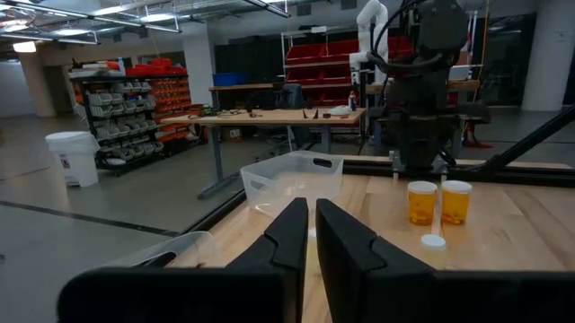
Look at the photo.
Input: How much distance separates the camera from point (220, 165)?
Output: The camera is 3.40 metres from point (220, 165).
Input: Point (28, 79): how much farther than point (507, 222)?
Output: About 4.89 metres further away.
Input: For this photo, is point (138, 21) or point (536, 253) closer to the camera?
Output: Closer: point (536, 253)
Input: Estimate depth: point (295, 70).
Output: 4.43 metres or so.
Input: i need the depth for point (451, 39)
Output: 0.40 metres, roughly.
Input: What is the true 3D distance from point (28, 79) to point (451, 39)?
Output: Looks like 7.28 metres.
